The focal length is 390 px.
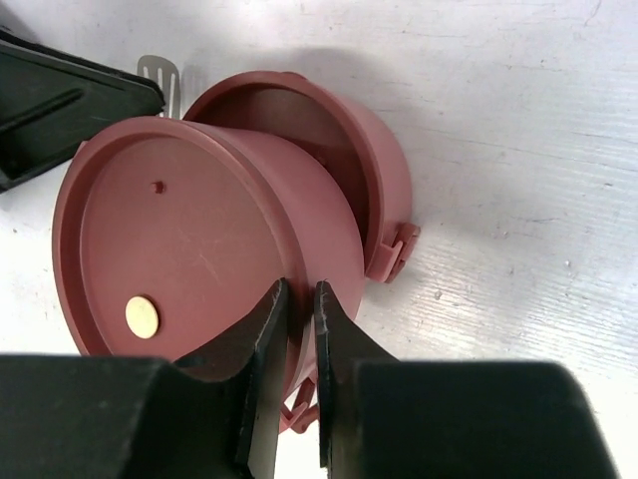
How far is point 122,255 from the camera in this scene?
18.5 cm

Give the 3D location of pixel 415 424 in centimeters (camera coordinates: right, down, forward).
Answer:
(0.8, 1.4, 3.1)

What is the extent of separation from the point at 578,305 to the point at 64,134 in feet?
0.960

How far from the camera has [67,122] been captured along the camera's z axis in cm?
18.9

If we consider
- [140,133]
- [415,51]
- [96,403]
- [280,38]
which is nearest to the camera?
[96,403]

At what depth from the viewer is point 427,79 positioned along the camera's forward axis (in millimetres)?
239

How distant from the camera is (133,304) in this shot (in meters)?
0.186

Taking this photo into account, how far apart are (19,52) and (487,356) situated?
0.299 metres

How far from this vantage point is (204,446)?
50 mm

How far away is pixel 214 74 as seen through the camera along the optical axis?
305 millimetres

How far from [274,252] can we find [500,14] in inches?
7.48

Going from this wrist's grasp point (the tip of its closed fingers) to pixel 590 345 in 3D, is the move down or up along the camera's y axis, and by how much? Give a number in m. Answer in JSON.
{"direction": "down", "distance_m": 0.042}

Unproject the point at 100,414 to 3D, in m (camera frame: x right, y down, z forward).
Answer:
(-0.018, 0.014, 0.031)

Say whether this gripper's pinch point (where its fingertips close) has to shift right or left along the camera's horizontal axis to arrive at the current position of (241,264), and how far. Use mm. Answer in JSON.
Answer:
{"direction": "left", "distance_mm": 25}

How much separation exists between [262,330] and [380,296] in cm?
19.2

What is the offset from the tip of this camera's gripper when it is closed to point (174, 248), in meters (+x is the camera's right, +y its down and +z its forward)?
(-0.057, -0.015, 0.021)

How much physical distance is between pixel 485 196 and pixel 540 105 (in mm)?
57

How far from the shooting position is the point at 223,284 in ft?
0.534

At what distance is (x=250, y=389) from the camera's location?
65 millimetres

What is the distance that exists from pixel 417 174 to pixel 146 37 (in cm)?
25.9

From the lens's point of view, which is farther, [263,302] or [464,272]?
[464,272]

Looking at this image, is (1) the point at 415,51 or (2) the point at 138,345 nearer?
(2) the point at 138,345

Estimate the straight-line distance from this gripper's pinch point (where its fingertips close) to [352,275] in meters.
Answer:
0.037

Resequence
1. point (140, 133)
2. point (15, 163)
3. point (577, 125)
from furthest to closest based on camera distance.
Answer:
point (577, 125) > point (15, 163) > point (140, 133)

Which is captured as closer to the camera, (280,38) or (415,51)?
(415,51)

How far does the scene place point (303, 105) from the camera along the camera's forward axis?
0.675ft

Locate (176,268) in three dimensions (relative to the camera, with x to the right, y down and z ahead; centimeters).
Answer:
(-6.3, 1.0, 17.2)
